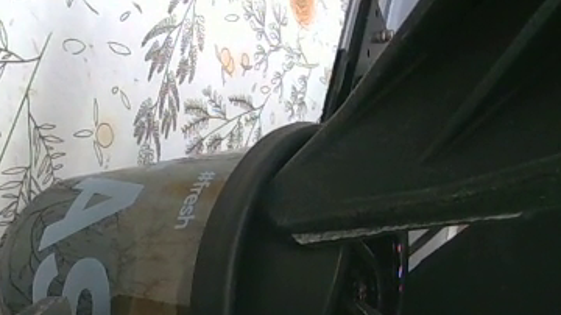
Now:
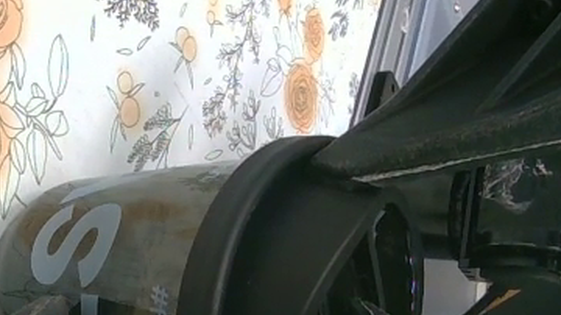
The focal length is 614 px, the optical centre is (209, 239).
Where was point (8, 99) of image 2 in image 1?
out of view
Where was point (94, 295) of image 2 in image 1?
moved
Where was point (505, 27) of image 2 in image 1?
moved
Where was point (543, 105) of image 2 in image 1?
moved
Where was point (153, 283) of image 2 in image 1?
moved
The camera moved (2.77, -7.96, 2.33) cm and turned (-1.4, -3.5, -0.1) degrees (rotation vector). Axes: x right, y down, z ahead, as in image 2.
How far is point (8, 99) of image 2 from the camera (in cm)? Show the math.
Match in image 1: out of view, so can't triangulate
Depth by eye ≈ 18.8 cm
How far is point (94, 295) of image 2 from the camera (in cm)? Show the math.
Match in image 1: it moved, so can't triangulate
Depth by eye ≈ 15.0 cm
